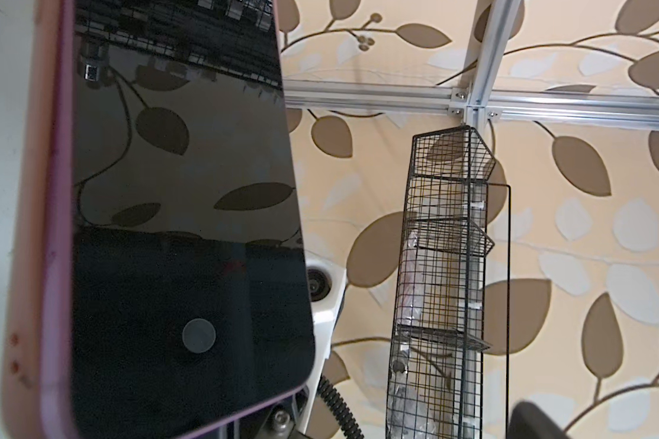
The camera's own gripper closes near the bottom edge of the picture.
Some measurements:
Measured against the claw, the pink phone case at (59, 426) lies left.
